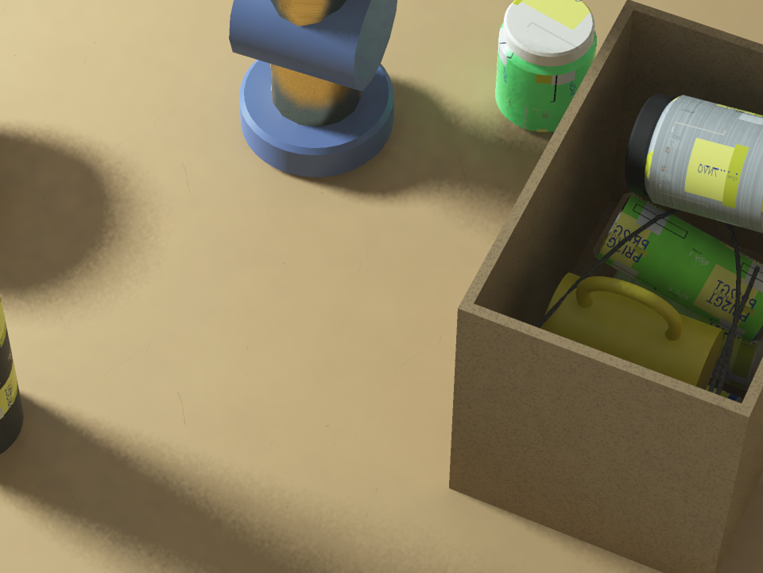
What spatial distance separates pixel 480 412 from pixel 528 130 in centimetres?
36.4

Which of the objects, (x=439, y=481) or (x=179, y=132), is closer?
(x=439, y=481)

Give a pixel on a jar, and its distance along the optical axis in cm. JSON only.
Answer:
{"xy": [543, 60], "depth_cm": 192.3}

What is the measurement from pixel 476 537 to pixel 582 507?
8.4 cm

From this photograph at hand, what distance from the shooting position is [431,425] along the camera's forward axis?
5.998ft

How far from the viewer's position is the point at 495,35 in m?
2.056

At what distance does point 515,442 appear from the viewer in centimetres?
171.1

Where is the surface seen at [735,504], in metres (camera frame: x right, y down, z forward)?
(0.240, 0.147, 1.693)

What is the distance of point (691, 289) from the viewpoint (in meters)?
1.753

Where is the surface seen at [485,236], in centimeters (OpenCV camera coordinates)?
(8.0, -3.8, 193.2)

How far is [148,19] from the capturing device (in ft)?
6.773

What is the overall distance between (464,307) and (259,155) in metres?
0.399

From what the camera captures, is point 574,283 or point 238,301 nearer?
point 574,283

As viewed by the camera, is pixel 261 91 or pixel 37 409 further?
pixel 261 91

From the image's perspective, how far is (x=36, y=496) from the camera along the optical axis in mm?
1791

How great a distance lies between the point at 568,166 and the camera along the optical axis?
69.09 inches

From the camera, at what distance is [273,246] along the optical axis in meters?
1.925

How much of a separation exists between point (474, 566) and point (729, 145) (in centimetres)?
34.4
